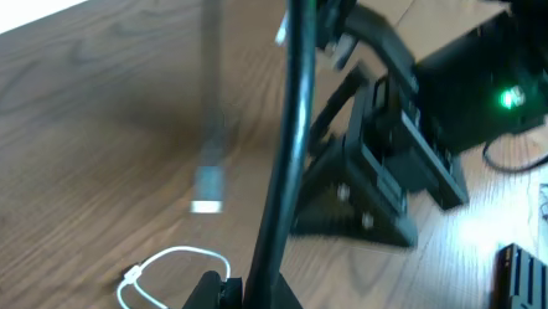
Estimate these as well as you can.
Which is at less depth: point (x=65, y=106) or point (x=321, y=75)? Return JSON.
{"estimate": "point (x=65, y=106)"}
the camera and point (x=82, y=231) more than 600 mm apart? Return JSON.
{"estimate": false}
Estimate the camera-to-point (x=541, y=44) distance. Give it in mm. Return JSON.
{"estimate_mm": 182}
